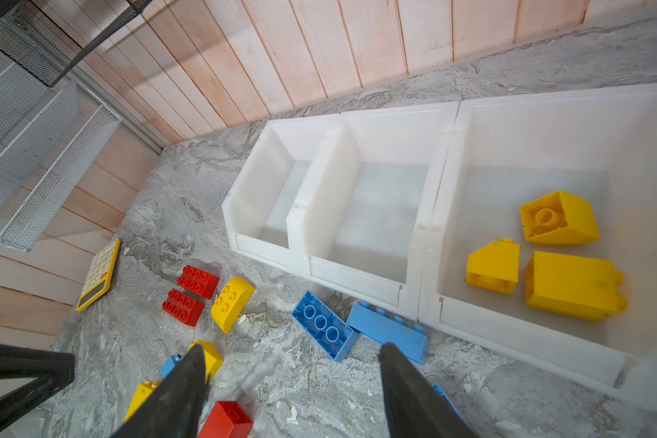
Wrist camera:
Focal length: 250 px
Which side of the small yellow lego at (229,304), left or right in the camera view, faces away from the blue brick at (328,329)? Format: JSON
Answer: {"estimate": "left"}
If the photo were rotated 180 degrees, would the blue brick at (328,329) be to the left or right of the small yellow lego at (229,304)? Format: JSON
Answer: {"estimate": "left"}
